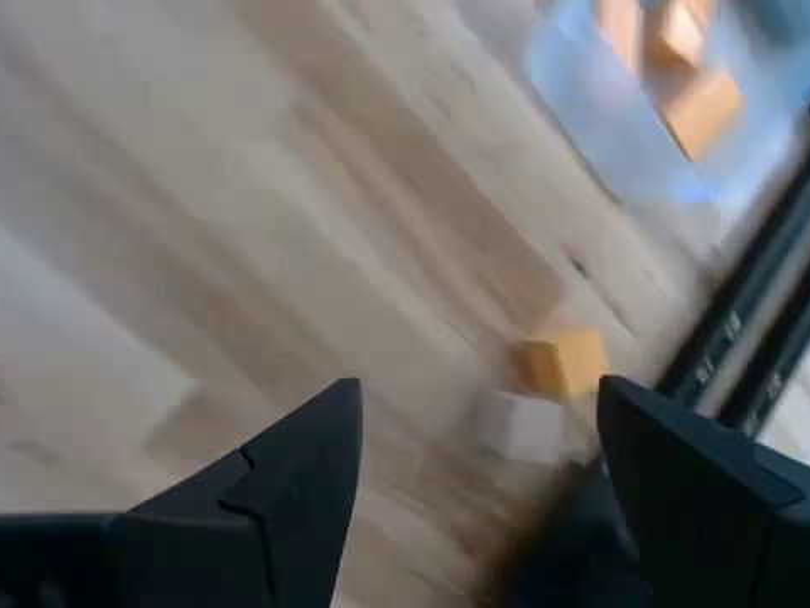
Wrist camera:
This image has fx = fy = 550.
### Rotate the picture so its right edge becomes the top. Is the orange block near (564, 360) now above or below the tan block near (699, 112)?
below

### If the gripper were lined up over the tan block near (699, 112) but meant to reach the orange block near (564, 360), which way should it shift in the image, left or right?
left

### If the items were listed from top to bottom as they appear in the image, would the orange block near (564, 360) come before the tan block near (699, 112)?
no

